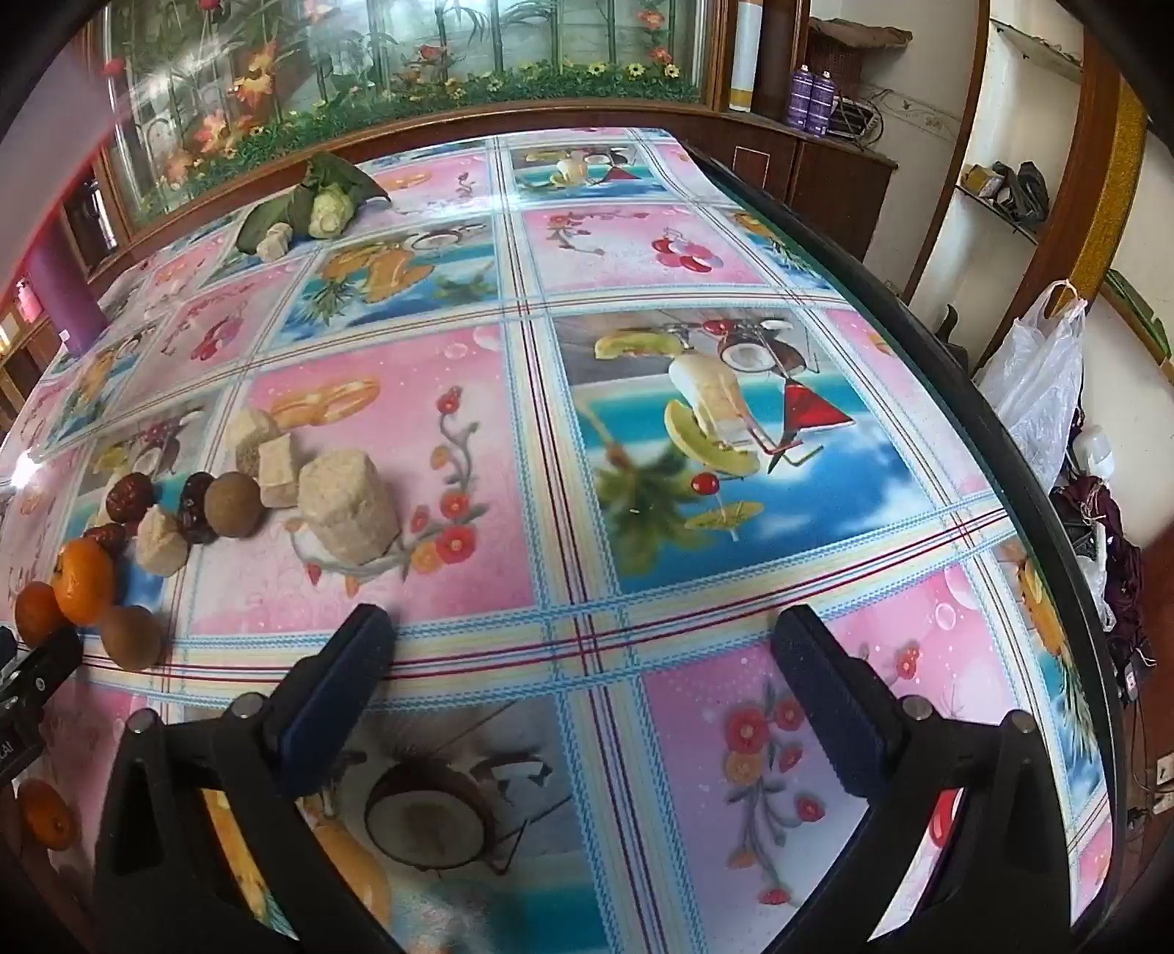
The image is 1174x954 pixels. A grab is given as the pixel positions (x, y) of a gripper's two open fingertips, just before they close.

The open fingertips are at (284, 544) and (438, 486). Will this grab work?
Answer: Yes

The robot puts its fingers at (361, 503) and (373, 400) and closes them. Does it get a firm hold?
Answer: No

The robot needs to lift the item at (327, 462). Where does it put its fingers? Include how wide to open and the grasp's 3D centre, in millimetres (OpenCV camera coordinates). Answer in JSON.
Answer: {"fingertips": [[296, 568], [418, 471]], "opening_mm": 49, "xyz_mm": [-67, 10, 121]}

